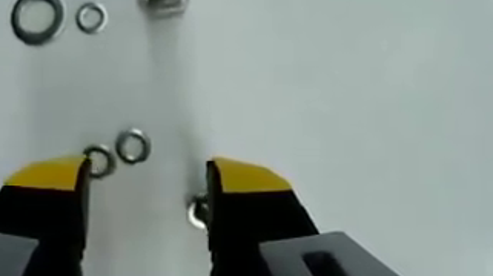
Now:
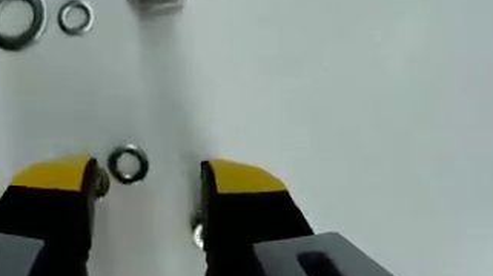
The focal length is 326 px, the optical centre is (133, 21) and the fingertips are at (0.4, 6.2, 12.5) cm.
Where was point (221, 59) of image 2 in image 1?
[218, 59]
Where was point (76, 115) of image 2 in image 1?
[89, 105]
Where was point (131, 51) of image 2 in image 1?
[139, 50]
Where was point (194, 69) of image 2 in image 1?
[193, 68]
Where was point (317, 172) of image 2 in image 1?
[320, 173]
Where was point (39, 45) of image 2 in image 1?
[58, 41]
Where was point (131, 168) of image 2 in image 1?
[134, 150]
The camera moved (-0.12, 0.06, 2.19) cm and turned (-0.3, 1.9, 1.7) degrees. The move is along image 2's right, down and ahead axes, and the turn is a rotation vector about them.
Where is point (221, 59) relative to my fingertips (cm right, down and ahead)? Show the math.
Same point in image 1: (218, 59)
Lens distortion: small
Without the rotation = (218, 59) rotated by (0.3, -1.9, -1.7) degrees = (208, 55)
Shift in x = 208 - 221 = -13 px
Pixels from centre = 208 - 133 = 75 px
Depth = (focal length * move right - pixels from centre * move ahead) / shift = (326 * (-0.12) - 75 * 2.19) / (-13) = (-39.12 - 164.25) / (-13) = -203.37 / (-13) = 15.6 cm
Right of the camera = (x - centre x) * depth / focal length = (221 - 133) * 15.6 / 326 = 4.2 cm
Down from the camera = (y - centre y) * depth / focal length = (59 - 21) * 15.6 / 326 = 1.8 cm
From the fingertips = (right, down, depth) - fingertips = (4.2, 1.8, 15.6) - (0.4, 6.2, 12.5) = (3.8, -4.4, 3.1) cm
Between the fingers? no
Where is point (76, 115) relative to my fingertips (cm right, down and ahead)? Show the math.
Same point in image 1: (89, 105)
Lens distortion: too large to triangulate
Depth ~ 15.2 cm
Right of the camera ~ -2.8 cm
Down from the camera ~ 4.6 cm
From the fingertips = (right, down, depth) - fingertips = (-2.8, 4.6, 15.2) - (0.4, 6.2, 12.5) = (-3.2, -1.6, 2.7) cm
Between the fingers? no
